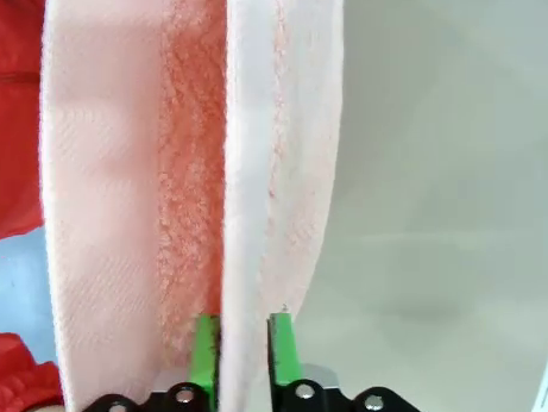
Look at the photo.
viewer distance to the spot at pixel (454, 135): 17.8 inches
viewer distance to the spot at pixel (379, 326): 20.0 inches
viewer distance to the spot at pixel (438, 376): 19.5 inches
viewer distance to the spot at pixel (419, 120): 18.1 inches
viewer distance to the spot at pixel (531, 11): 15.8 inches
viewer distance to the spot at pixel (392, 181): 18.9 inches
